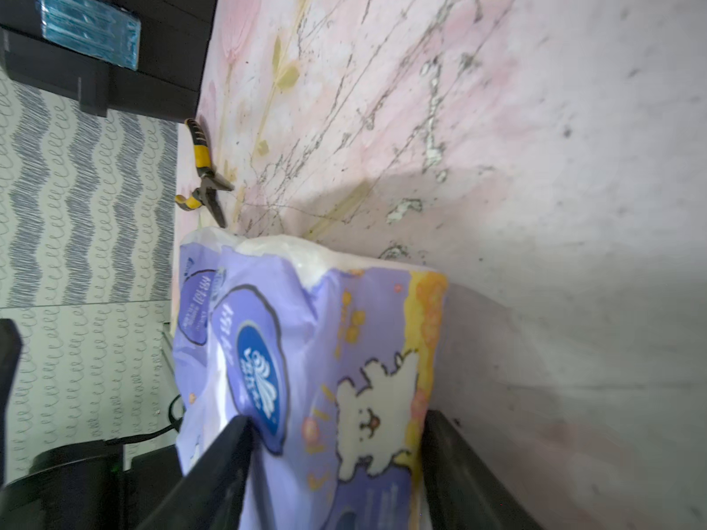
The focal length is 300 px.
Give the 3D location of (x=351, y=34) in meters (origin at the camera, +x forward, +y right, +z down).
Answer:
(0.147, -0.001, -0.108)

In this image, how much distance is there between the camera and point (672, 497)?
0.070 m

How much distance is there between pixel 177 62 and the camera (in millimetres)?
313

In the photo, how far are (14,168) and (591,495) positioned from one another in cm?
61.3

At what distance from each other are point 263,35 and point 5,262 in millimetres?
457

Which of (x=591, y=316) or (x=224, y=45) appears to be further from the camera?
(x=224, y=45)

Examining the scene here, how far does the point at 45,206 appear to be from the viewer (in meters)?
0.388

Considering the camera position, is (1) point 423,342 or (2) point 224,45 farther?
(2) point 224,45

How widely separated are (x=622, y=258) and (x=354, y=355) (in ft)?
0.221

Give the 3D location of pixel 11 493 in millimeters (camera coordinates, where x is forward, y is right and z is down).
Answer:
(182, -225, 141)

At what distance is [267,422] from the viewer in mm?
76

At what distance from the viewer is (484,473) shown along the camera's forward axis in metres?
0.071

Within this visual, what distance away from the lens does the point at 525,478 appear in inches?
3.55

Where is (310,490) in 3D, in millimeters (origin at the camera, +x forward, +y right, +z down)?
(67, -10, 47)

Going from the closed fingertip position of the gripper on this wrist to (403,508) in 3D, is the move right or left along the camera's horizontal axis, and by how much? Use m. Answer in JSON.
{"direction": "right", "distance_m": 0.020}

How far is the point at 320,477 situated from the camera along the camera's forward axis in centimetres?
6.8

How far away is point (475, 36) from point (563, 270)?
0.076m

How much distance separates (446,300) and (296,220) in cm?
10.8

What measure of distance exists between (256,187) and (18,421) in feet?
1.687

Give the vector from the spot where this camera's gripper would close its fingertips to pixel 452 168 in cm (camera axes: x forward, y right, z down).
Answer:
(1.1, 4.1, -8.1)

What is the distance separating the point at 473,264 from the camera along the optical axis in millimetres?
101

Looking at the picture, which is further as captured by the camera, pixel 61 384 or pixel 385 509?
pixel 61 384

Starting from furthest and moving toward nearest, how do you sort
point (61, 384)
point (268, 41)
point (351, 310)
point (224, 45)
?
point (61, 384)
point (224, 45)
point (268, 41)
point (351, 310)

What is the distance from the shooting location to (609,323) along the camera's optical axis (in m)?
0.077

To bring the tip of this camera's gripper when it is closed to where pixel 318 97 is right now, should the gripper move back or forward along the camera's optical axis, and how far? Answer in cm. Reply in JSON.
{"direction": "forward", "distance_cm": 7.1}

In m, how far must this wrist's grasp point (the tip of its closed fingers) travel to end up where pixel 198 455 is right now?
0.060

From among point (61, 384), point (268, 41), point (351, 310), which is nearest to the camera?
point (351, 310)
